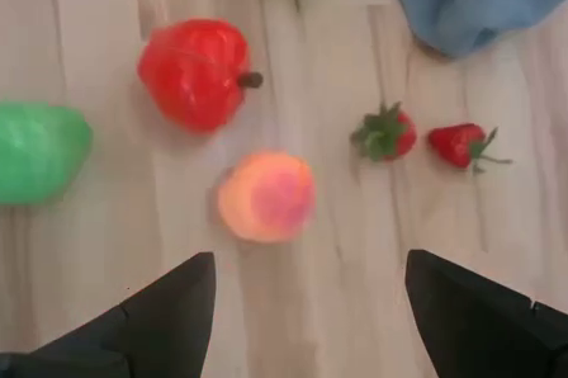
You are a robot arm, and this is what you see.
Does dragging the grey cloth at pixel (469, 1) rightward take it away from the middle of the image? yes
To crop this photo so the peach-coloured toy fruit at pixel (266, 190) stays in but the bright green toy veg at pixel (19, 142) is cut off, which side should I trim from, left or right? left
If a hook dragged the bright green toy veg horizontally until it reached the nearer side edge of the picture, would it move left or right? left
